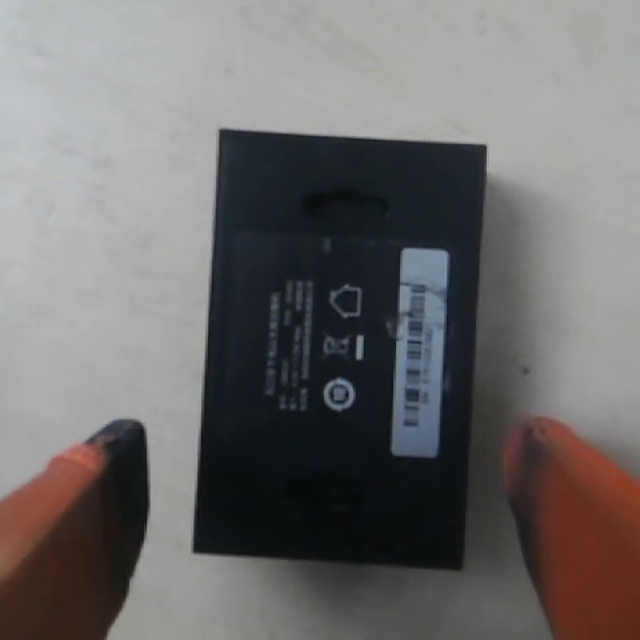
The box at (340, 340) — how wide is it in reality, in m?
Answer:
0.050 metres
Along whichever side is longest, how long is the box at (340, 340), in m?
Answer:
0.080 metres
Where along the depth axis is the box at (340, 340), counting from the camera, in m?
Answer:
0.125 metres
